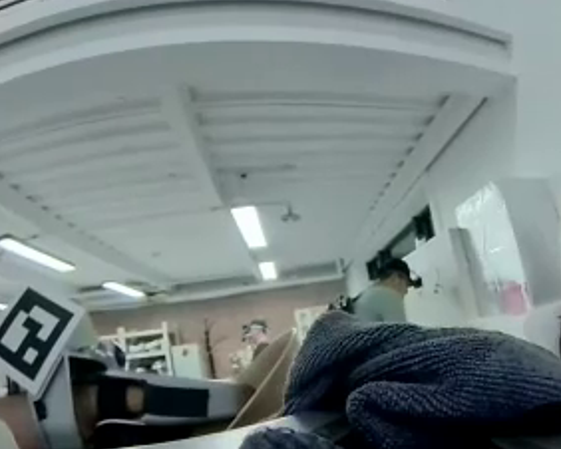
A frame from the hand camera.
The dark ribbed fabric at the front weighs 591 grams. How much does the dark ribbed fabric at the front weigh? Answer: The dark ribbed fabric weighs 591 grams.
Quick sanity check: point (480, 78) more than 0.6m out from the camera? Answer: Yep
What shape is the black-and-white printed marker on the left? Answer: The printed marker is square.
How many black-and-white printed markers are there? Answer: Just one.
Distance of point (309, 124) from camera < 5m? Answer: Yep
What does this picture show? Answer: It shows a room seen from a low angle, with a dark ribbed fabric in front, people in the background and lights on a white ceiling.
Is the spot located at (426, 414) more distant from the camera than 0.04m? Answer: Yep
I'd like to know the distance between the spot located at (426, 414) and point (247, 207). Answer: 2.68m
